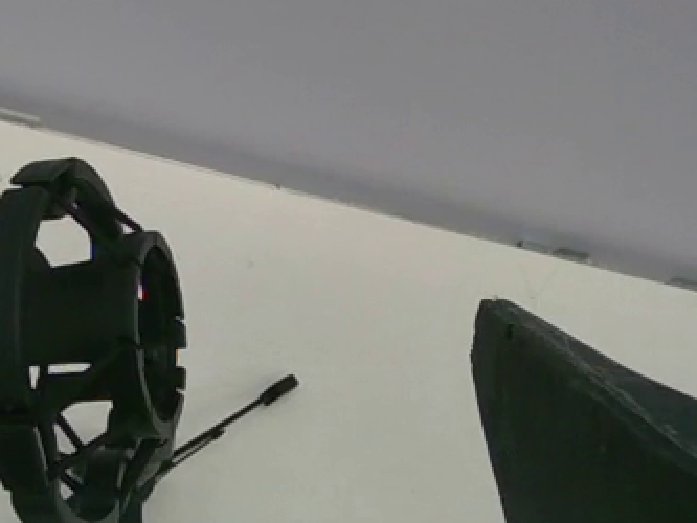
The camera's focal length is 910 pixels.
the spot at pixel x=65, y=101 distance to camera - 52.2 cm
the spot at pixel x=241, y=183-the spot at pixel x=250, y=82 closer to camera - the spot at pixel x=250, y=82
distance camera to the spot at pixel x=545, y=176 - 54.1 cm
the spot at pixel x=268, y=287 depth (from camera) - 53.9 cm
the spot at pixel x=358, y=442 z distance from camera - 51.8 cm
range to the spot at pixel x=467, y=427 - 54.2 cm
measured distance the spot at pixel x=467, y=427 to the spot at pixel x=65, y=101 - 30.4 cm
